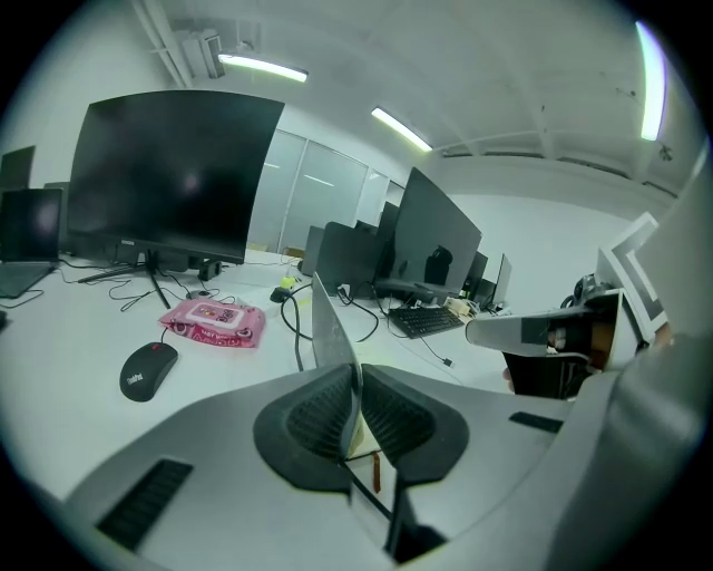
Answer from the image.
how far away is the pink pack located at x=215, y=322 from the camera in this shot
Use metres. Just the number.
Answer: 0.236
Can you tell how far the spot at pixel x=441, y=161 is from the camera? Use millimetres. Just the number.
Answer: 3679
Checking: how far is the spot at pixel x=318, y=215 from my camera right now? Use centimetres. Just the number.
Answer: 293.6
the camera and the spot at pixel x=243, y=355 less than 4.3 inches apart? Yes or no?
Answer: no
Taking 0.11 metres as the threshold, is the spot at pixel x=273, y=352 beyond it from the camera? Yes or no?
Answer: yes
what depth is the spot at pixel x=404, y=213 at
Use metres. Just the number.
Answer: 0.462
